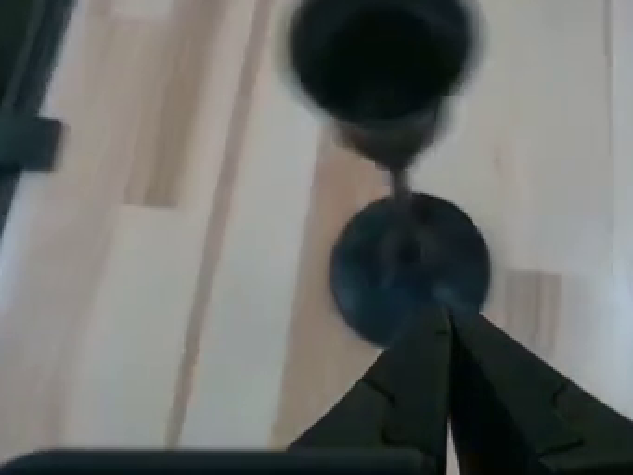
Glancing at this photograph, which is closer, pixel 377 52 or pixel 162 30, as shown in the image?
pixel 377 52

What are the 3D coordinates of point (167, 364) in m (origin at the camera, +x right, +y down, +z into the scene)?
(-0.063, 0.055, 0.270)

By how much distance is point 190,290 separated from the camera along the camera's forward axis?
0.909ft

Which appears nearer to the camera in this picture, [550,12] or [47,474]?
[47,474]

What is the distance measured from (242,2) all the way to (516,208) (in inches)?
6.96

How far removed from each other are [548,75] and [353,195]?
11.0cm

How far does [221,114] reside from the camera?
300 millimetres

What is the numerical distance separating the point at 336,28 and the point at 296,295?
0.171 meters

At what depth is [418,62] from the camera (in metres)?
0.110

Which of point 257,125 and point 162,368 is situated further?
point 257,125

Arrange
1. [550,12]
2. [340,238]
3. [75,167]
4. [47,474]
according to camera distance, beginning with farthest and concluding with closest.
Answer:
[75,167], [550,12], [340,238], [47,474]

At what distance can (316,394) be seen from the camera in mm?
253

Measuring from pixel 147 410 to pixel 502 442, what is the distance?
225mm

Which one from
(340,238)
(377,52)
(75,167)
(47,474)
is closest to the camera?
(47,474)

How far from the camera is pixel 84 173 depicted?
0.998ft

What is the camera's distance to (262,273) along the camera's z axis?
273 mm

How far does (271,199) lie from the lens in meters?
0.282

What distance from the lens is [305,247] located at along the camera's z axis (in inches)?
10.72

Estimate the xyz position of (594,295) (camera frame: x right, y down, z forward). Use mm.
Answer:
(118, 25, 242)

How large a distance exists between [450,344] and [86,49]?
0.300m

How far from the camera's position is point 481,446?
0.075 metres

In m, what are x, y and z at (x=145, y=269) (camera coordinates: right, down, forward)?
(-0.076, 0.015, 0.284)

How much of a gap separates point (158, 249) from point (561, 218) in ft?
0.597
